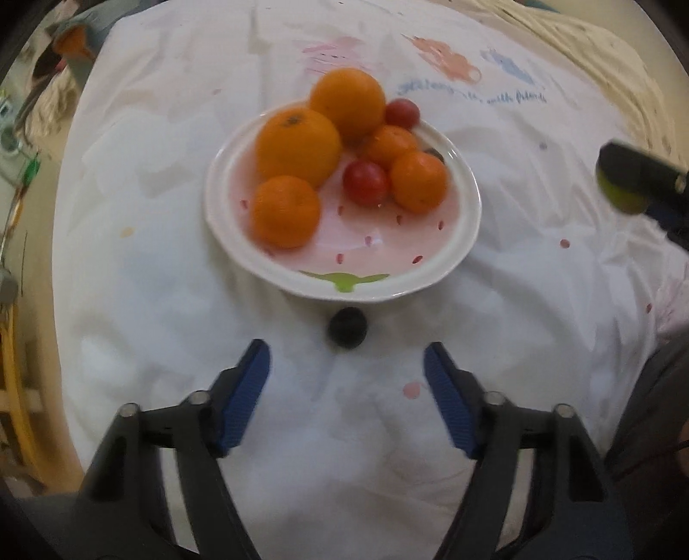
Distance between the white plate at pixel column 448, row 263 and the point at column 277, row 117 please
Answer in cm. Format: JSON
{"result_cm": 14.5}
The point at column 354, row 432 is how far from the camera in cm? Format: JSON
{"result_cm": 13.1}
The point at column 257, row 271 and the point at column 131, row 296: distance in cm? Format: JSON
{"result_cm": 9.4}
